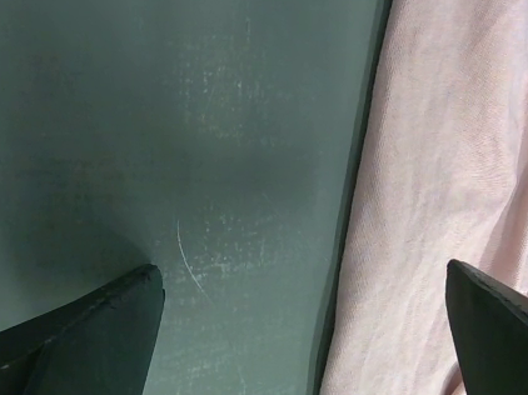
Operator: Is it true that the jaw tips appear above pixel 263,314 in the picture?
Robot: yes
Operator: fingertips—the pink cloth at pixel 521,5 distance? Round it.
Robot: 5 inches
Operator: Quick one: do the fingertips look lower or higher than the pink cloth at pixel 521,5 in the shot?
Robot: lower
